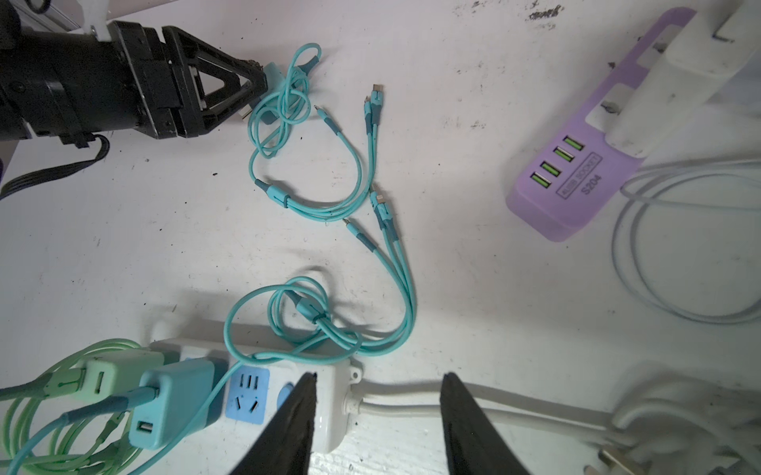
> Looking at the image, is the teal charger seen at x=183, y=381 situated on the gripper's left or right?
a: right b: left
b
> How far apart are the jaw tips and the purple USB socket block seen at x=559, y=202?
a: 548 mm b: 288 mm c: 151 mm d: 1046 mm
c
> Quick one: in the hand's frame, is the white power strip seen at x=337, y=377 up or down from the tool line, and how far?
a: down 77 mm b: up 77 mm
a
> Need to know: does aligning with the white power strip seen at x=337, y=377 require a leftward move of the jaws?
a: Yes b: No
a
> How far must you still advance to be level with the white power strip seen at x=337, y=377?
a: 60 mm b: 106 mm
a
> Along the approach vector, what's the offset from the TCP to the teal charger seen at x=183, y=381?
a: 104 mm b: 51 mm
b
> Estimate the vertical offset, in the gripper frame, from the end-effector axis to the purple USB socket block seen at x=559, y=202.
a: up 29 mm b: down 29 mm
a
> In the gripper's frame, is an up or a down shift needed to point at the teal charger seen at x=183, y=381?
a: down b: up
a
